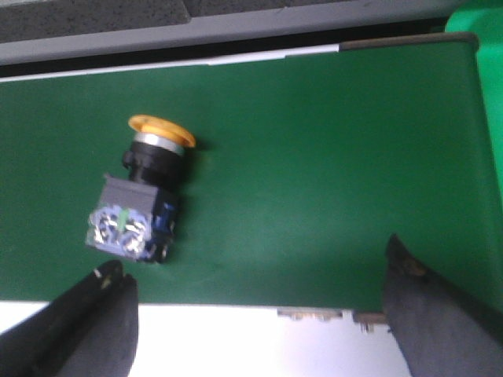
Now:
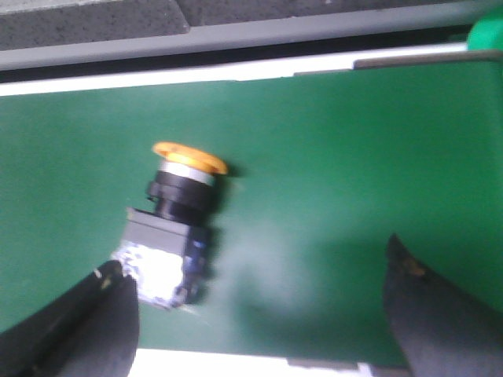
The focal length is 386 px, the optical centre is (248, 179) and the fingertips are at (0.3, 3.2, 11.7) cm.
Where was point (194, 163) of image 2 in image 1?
[165, 134]
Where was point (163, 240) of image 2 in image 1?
[135, 201]
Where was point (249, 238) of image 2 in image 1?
[217, 205]
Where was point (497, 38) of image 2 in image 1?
[471, 27]
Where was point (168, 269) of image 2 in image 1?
[140, 226]
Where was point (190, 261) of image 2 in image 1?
[160, 220]
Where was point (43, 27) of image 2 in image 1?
[55, 17]
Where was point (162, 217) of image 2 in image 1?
[135, 182]
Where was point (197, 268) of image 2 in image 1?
[167, 229]
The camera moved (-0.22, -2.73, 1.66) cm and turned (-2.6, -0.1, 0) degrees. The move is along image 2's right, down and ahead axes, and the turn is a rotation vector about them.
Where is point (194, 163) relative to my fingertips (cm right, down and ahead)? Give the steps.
Match in image 1: (165, 134)
Lens distortion: small
Without the rotation = (165, 134) rotated by (2.6, 0.1, 0) degrees = (165, 116)
Disparity in y = 116 - 163 = -47 px
Pixels from centre = 116 - 179 = -63 px
Depth = (focal length * move down - pixels from centre * move ahead) / disparity = (386 * (-2.73) - (-63) * 1.66) / (-47) = (-1053.78 - (-104.58)) / (-47) = -949.2 / (-47) = 20.2 cm
Right of the camera = (x - centre x) * depth / focal length = (194 - 248) * 20.2 / 386 = -2.8 cm
Down from the camera = (y - centre y) * depth / focal length = (163 - 179) * 20.2 / 386 = -0.8 cm
From the fingertips = (right, down, depth) - fingertips = (-2.8, -0.8, 20.2) - (0.3, 3.2, 11.7) = (-3.1, -4.0, 8.5) cm
Would the fingertips close on that exact spot? no
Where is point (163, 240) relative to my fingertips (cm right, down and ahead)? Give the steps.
Match in image 1: (135, 201)
Lens distortion: small
Without the rotation = (135, 201) rotated by (2.6, 0.1, 0) degrees = (136, 183)
Disparity in y = 183 - 240 = -57 px
Pixels from centre = 183 - 179 = 4 px
Depth = (focal length * move down - pixels from centre * move ahead) / disparity = (386 * (-2.73) - 4 * 1.66) / (-57) = (-1053.78 - 6.64) / (-57) = -1060.42 / (-57) = 18.6 cm
Right of the camera = (x - centre x) * depth / focal length = (163 - 248) * 18.6 / 386 = -4.1 cm
Down from the camera = (y - centre y) * depth / focal length = (240 - 179) * 18.6 / 386 = 2.9 cm
From the fingertips = (right, down, depth) - fingertips = (-4.1, 2.9, 18.6) - (0.3, 3.2, 11.7) = (-4.4, -0.3, 6.9) cm
Would the fingertips close on that exact spot? no
